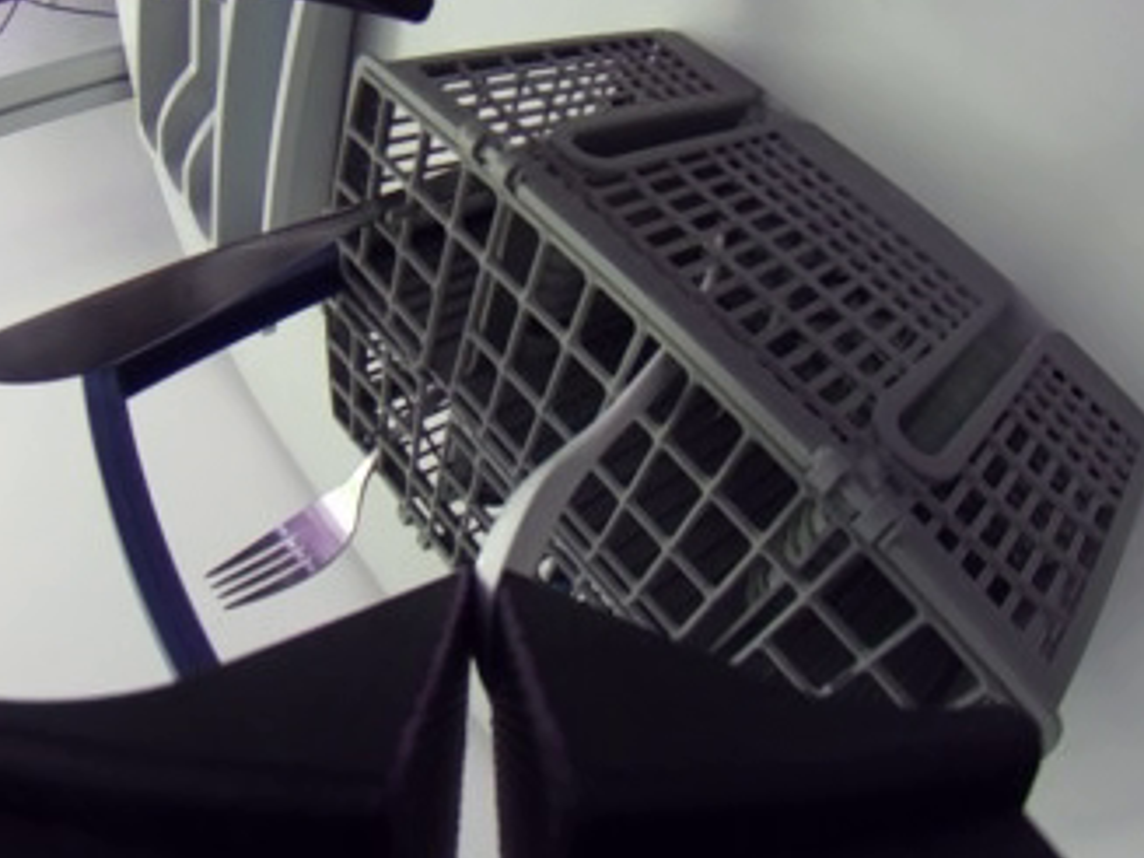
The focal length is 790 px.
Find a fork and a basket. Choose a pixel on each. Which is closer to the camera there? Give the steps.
Fork: at (306, 544), depth ≈ 27.9 cm
Basket: at (848, 520), depth ≈ 11.9 cm
Depths: 11.9 < 27.9
Closer to the camera: basket
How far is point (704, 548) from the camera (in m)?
0.158
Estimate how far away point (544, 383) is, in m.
0.185
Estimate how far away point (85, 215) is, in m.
1.030
